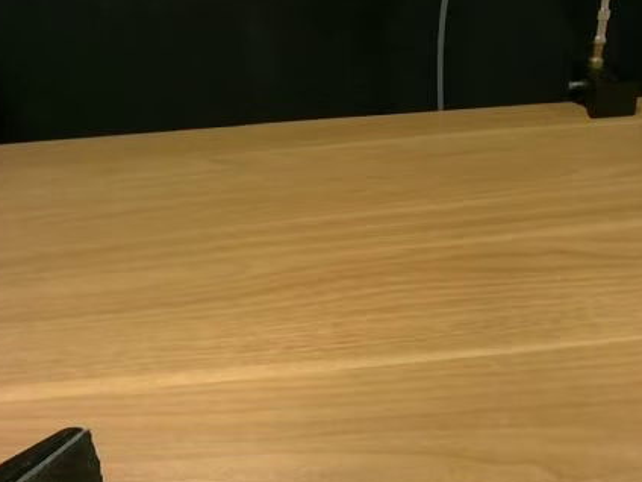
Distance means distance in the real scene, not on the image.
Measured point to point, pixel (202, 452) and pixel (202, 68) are 49.4 centimetres apart.
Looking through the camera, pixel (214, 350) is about 32.9 centimetres away.
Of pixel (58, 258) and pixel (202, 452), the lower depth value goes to pixel (202, 452).
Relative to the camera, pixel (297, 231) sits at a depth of 42.6 centimetres.
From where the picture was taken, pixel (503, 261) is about 37.3 centimetres away.
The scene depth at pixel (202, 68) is 66.8 centimetres.
